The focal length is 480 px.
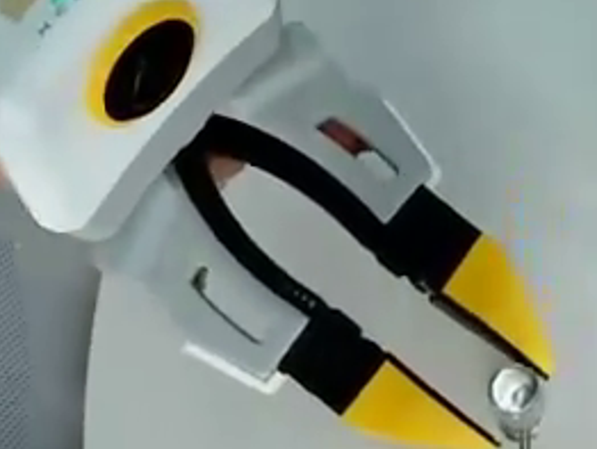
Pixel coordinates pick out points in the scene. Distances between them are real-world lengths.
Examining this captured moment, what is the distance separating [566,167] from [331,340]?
14.7 cm

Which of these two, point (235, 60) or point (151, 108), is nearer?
point (151, 108)

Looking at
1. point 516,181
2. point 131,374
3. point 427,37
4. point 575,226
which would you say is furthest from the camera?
point 427,37

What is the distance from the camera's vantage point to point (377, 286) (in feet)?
0.684

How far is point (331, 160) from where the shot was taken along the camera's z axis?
0.427ft

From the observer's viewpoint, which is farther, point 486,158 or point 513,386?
point 486,158

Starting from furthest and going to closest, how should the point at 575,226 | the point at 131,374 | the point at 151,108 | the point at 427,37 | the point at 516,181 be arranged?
the point at 427,37 → the point at 131,374 → the point at 516,181 → the point at 575,226 → the point at 151,108

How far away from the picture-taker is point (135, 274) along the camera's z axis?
13.0 centimetres

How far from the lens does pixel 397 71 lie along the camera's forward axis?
277mm

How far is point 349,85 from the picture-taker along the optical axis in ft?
0.436

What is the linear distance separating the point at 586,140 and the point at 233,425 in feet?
0.701

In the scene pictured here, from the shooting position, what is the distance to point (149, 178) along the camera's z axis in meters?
0.124

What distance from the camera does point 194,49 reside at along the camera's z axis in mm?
95

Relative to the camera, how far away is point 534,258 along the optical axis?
0.599 feet

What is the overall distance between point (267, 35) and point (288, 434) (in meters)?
0.153

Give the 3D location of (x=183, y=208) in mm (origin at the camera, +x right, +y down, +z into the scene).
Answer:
(-32, -5, 131)

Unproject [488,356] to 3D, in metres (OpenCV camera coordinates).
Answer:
(0.073, 0.051, 0.171)

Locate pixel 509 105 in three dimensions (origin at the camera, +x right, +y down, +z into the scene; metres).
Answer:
(0.104, -0.065, 0.230)

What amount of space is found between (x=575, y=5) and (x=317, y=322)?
0.887ft

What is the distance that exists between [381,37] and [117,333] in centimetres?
24.1

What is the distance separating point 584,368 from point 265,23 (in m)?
0.159

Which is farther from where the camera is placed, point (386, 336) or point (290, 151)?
point (386, 336)

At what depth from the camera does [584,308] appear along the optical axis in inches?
6.39
